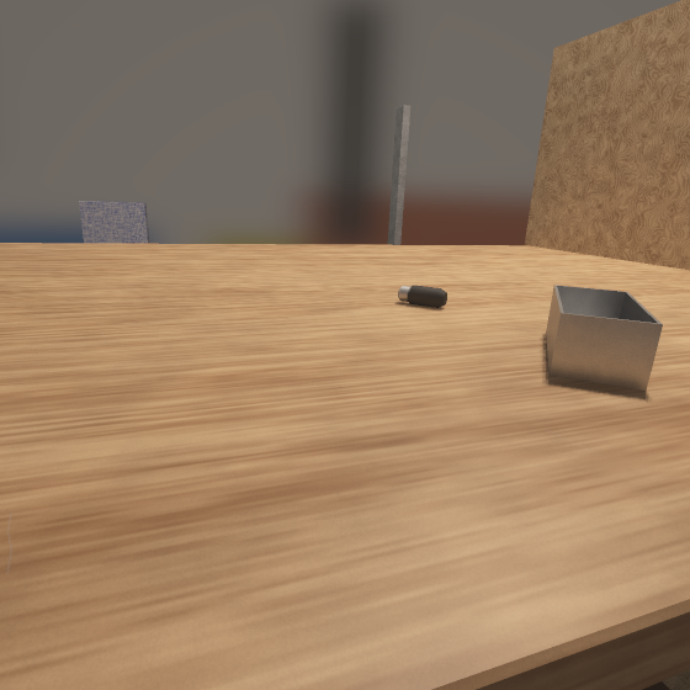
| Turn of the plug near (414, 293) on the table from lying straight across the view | 27 deg |
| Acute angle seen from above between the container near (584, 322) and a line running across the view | 69 deg |
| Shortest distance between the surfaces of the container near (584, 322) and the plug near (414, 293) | 0.11 metres |
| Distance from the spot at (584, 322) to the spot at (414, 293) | 0.22 metres |
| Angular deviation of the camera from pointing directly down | 73 deg |
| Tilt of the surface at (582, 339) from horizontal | 90 deg |
